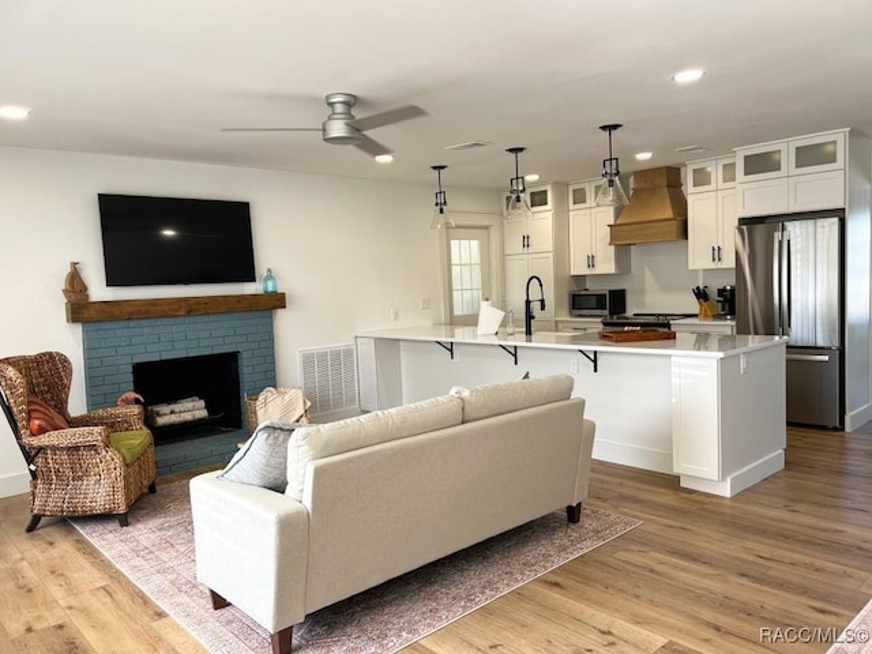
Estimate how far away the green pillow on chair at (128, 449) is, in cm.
427.7
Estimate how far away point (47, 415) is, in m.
4.031
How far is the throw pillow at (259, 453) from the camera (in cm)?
268.6
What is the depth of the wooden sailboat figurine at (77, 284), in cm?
490.2
